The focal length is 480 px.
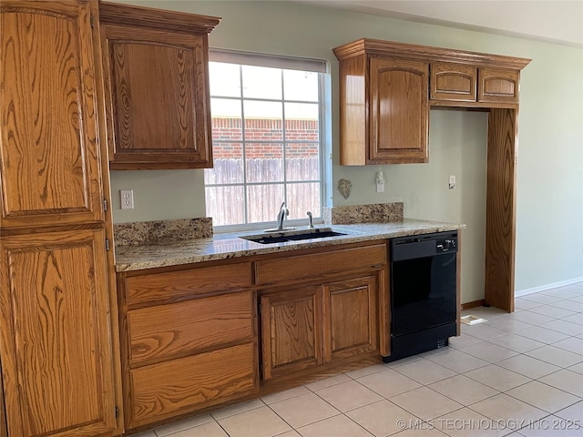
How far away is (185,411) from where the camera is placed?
98.2 inches

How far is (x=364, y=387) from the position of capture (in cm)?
287

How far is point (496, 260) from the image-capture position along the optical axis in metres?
4.35

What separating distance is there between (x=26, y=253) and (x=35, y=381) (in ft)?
1.86

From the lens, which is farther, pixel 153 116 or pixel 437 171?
pixel 437 171

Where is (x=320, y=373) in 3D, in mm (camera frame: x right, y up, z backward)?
(177, -960, -2973)

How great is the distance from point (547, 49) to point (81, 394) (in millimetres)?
4791

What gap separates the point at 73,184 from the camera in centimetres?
210

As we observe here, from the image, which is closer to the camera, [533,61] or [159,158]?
[159,158]

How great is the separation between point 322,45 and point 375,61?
0.43 meters

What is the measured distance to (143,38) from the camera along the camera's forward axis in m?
2.54

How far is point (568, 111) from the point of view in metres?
4.80

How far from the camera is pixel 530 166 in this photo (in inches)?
181

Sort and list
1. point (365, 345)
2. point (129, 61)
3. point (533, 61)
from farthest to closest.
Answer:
1. point (533, 61)
2. point (365, 345)
3. point (129, 61)

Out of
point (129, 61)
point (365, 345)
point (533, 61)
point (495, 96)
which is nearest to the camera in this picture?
point (129, 61)

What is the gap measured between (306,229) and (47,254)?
1.70m

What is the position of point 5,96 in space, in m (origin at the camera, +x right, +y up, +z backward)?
(-1.16, 0.50, -1.96)

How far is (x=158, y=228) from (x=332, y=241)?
1.06 m

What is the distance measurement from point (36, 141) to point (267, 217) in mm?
1736

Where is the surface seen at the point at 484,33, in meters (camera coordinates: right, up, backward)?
(1.68, 1.61, -4.19)

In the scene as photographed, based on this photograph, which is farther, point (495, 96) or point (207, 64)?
point (495, 96)

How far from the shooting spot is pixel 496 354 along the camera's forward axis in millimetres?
3320

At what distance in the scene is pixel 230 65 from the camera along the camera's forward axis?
10.5 ft
